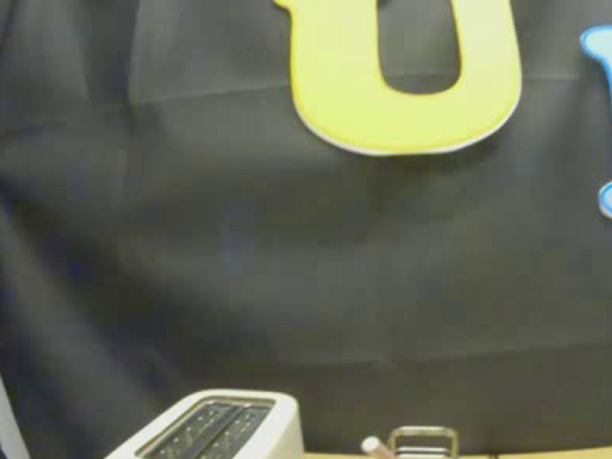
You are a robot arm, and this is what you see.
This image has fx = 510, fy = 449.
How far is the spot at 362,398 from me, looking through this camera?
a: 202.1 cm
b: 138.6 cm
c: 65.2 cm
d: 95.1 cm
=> c
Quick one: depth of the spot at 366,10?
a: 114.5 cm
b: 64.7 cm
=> b
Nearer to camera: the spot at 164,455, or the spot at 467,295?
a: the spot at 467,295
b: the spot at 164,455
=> b
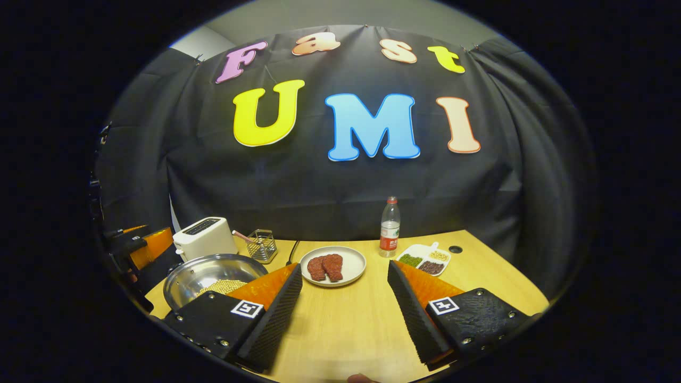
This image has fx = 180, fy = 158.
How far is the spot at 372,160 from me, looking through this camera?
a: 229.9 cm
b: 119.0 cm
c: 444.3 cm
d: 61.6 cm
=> d
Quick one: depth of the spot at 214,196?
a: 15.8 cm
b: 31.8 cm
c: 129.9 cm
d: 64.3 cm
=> d
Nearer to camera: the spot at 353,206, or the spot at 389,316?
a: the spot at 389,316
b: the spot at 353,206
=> a
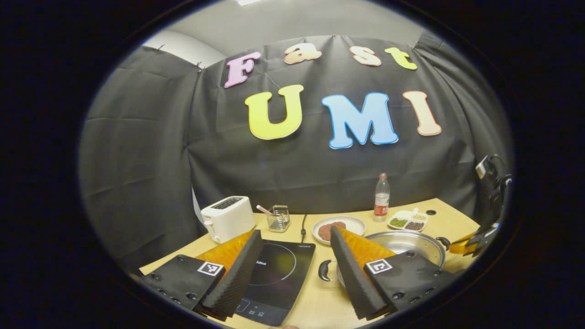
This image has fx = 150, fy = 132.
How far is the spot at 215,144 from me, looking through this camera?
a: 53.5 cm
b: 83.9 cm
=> b
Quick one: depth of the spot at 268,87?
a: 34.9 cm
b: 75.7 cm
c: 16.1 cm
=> b
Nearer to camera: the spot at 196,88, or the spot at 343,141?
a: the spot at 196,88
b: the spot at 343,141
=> b
